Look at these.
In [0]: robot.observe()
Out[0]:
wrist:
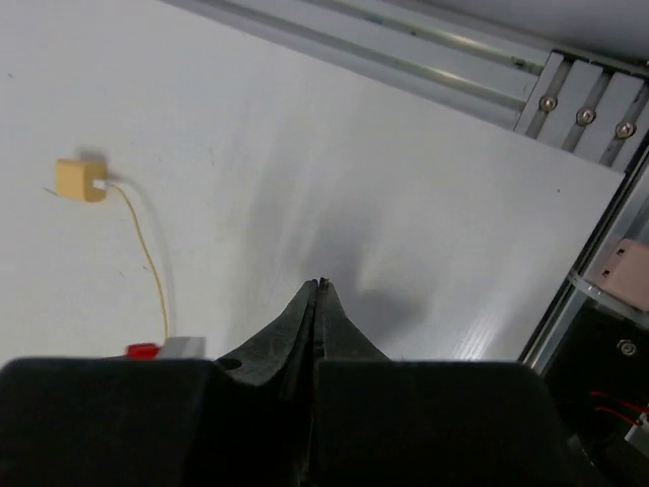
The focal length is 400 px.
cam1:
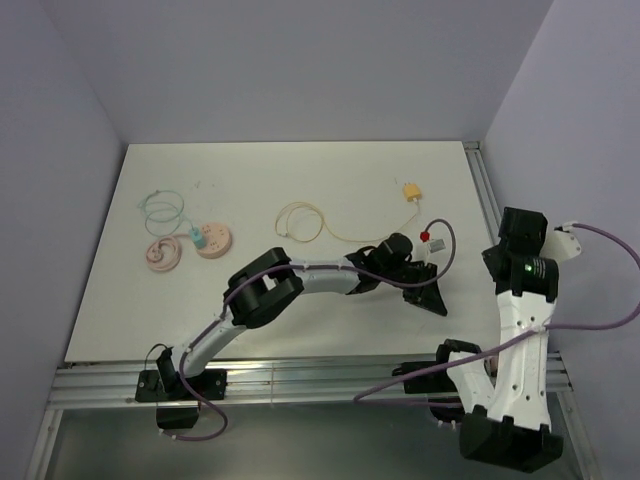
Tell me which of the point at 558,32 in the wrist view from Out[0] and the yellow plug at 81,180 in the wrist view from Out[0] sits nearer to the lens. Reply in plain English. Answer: Between the point at 558,32 in the wrist view from Out[0] and the yellow plug at 81,180 in the wrist view from Out[0], the one that comes first in depth is the point at 558,32 in the wrist view from Out[0].
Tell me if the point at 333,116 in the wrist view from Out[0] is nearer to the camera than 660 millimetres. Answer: yes
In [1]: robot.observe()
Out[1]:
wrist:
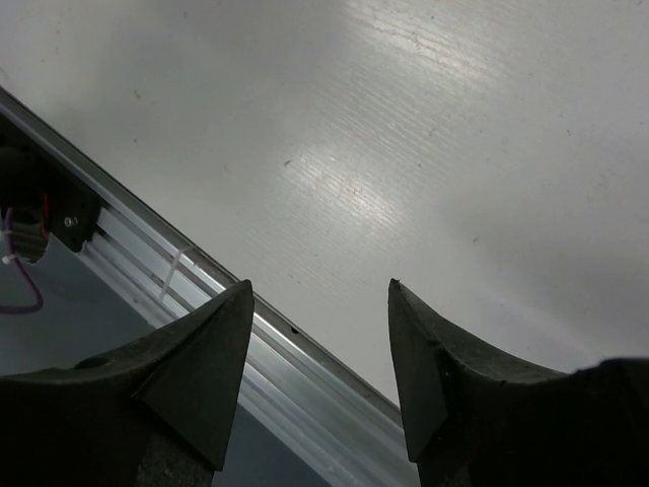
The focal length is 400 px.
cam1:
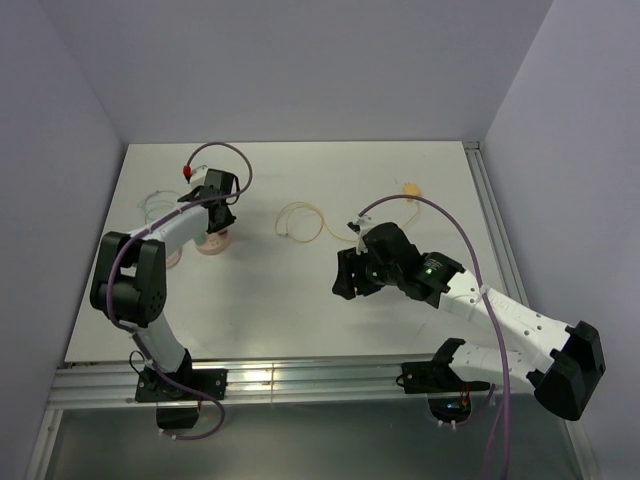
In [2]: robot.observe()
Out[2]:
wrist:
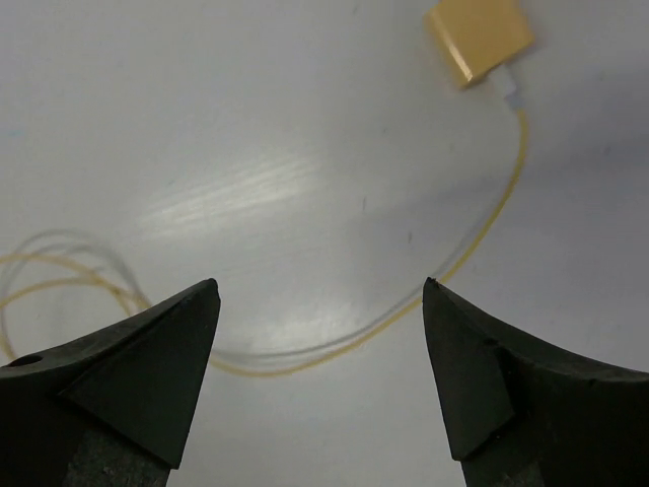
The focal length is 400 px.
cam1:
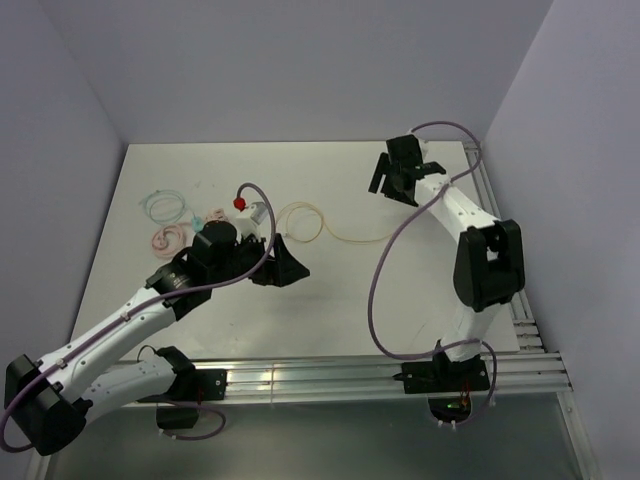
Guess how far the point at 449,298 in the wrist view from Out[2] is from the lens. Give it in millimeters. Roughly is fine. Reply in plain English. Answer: In camera coordinates, the point at 449,298 in the wrist view from Out[2] has a depth of 120 millimetres.
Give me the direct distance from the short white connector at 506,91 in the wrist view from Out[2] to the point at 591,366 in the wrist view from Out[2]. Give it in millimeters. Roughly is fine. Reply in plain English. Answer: The actual distance between the short white connector at 506,91 in the wrist view from Out[2] and the point at 591,366 in the wrist view from Out[2] is close to 194 millimetres.
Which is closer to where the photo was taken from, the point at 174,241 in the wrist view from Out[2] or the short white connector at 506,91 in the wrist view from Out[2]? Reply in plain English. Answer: The nearer to the camera, of the point at 174,241 in the wrist view from Out[2] and the short white connector at 506,91 in the wrist view from Out[2], is the short white connector at 506,91 in the wrist view from Out[2].
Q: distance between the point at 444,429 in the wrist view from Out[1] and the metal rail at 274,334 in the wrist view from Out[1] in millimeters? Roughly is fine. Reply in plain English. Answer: The Euclidean distance from the point at 444,429 in the wrist view from Out[1] to the metal rail at 274,334 in the wrist view from Out[1] measures 276 millimetres.
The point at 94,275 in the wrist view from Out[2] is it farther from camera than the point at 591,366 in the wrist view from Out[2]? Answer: yes
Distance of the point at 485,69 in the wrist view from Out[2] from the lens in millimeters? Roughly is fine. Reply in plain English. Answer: The depth of the point at 485,69 in the wrist view from Out[2] is 202 millimetres.
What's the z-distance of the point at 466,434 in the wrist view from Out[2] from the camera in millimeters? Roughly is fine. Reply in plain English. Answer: The point at 466,434 in the wrist view from Out[2] has a depth from the camera of 98 millimetres.
